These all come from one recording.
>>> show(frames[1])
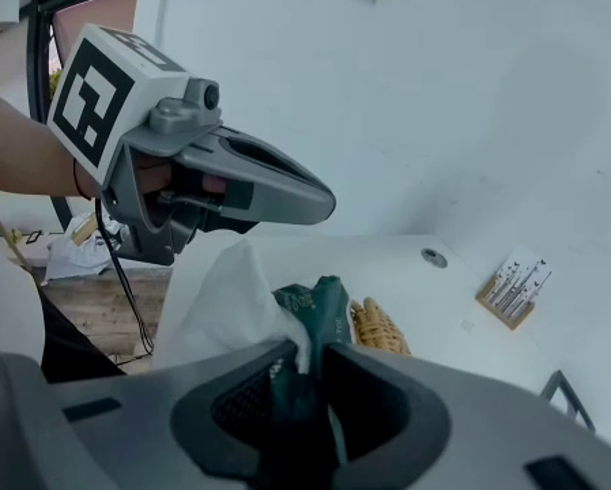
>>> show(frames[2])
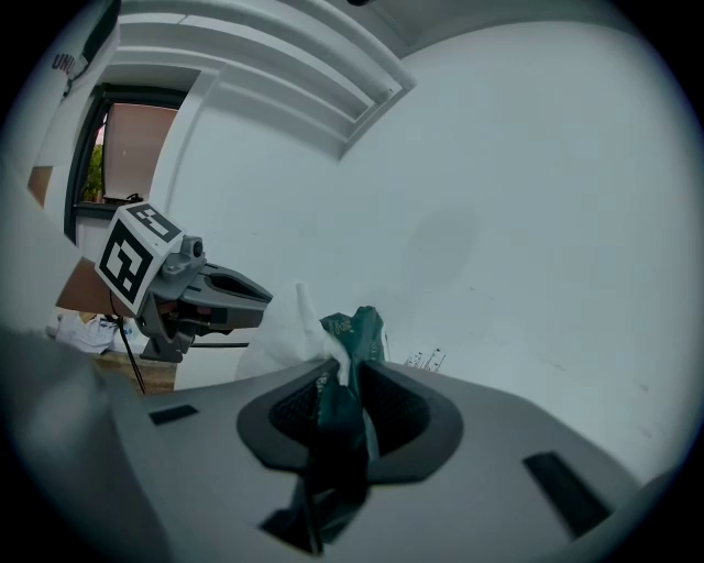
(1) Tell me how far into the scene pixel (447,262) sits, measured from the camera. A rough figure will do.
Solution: 395 millimetres
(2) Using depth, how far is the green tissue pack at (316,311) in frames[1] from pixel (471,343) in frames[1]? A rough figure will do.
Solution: 287 millimetres
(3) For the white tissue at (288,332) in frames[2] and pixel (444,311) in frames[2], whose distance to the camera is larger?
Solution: Pixel (444,311) in frames[2]
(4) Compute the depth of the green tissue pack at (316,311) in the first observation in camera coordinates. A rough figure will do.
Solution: 112 millimetres
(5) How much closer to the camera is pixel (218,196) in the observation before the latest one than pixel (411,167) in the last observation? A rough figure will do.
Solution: 378 millimetres
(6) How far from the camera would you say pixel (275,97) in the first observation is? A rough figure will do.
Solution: 632 millimetres
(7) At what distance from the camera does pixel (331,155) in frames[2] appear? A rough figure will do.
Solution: 797 millimetres
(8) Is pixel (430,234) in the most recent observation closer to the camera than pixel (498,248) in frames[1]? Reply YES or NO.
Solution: NO
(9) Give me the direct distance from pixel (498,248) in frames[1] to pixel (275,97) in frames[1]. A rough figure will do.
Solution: 790 millimetres
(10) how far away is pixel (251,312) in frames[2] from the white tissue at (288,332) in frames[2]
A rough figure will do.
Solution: 73 millimetres
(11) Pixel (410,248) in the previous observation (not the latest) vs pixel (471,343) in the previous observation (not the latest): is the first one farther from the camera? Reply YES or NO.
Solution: YES
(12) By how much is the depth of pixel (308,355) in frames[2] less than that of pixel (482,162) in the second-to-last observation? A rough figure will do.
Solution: 218 millimetres
